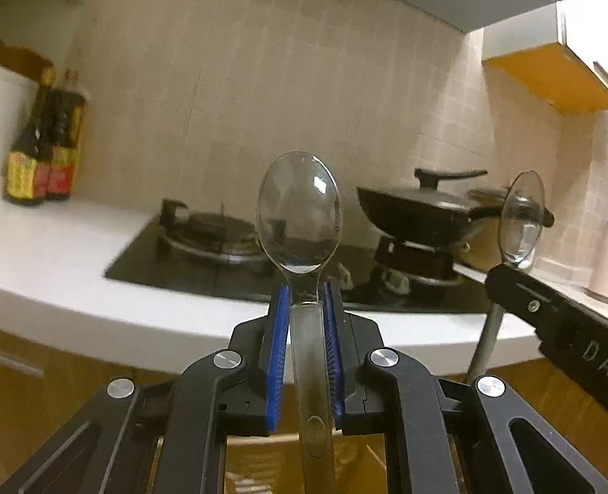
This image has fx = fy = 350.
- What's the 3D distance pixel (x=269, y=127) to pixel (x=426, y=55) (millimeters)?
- 558 millimeters
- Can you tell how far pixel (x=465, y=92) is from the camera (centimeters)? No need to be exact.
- 98 centimeters
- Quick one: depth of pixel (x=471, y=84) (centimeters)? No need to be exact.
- 98 centimeters
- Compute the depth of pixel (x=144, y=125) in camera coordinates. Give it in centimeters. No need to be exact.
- 76 centimeters
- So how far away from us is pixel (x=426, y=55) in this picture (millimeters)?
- 911 millimeters
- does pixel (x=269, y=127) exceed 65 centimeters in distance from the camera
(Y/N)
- Y
